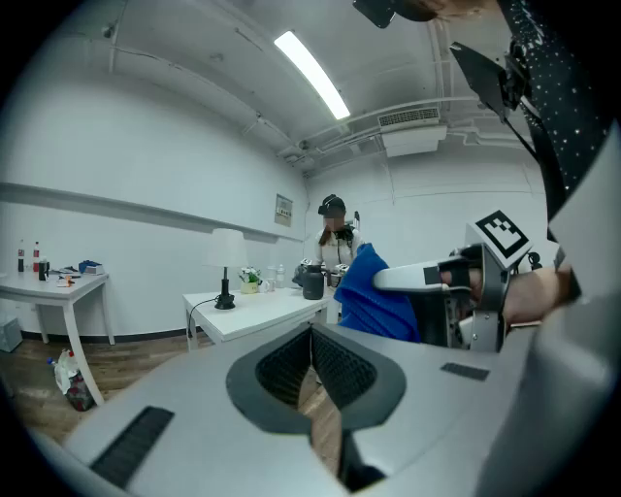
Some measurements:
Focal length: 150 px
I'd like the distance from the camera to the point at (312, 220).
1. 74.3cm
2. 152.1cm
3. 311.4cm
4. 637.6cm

3

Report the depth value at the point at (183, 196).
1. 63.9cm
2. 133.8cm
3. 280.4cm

2

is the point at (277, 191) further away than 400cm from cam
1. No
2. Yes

1

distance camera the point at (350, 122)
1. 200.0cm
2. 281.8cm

1

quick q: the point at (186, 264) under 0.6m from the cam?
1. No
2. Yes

1

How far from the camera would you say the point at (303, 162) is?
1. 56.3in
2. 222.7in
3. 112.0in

3

